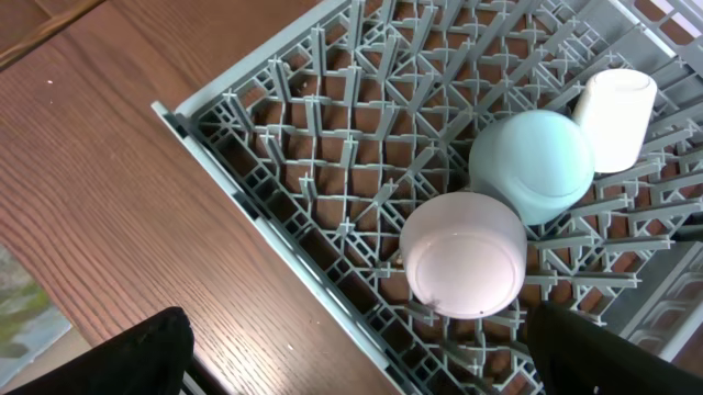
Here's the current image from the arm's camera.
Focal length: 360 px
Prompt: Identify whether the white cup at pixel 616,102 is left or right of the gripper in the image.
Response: Right.

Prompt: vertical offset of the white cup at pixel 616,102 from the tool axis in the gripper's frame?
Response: Up 0.6 cm.

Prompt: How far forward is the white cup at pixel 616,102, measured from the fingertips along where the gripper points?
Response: 27.3 cm.

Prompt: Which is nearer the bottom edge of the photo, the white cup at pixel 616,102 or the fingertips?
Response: The fingertips.

